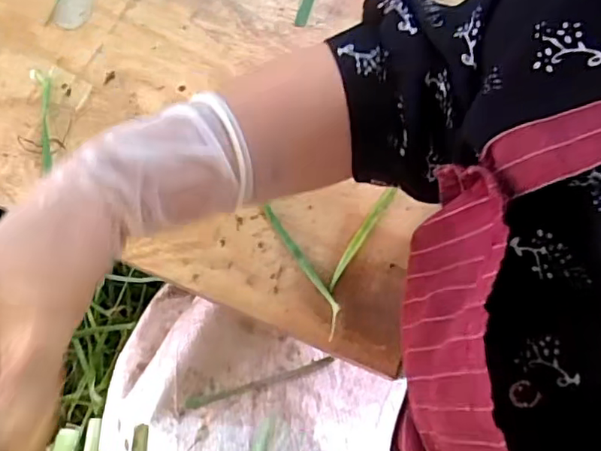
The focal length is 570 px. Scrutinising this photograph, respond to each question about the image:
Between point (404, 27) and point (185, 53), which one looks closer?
point (404, 27)

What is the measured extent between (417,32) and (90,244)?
7.41 inches

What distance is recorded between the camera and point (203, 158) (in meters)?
0.257

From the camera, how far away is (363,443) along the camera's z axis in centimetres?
39.4

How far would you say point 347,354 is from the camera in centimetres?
39.6

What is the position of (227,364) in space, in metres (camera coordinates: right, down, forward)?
(-0.057, 0.101, 0.440)

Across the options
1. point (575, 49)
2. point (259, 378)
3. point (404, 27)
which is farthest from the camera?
point (259, 378)

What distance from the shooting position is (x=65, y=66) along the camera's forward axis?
44.8cm

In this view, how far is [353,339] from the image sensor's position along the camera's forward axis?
1.300 ft

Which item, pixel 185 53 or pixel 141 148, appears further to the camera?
pixel 185 53

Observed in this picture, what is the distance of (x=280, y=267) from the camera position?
410 millimetres

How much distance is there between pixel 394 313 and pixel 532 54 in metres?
0.219

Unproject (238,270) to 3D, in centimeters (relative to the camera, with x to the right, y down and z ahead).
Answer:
(-4.6, 3.0, 40.5)

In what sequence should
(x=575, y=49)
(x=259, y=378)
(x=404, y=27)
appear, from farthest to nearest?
1. (x=259, y=378)
2. (x=404, y=27)
3. (x=575, y=49)

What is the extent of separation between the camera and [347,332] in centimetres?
39.6

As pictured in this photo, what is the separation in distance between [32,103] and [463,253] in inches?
14.03

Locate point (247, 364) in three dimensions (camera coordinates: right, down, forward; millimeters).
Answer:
(-42, 101, 442)

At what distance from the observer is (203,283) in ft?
1.306

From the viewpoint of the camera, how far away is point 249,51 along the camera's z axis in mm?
476

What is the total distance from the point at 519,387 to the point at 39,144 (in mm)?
358

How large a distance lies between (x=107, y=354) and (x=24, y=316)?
434mm

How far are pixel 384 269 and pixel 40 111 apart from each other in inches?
11.60
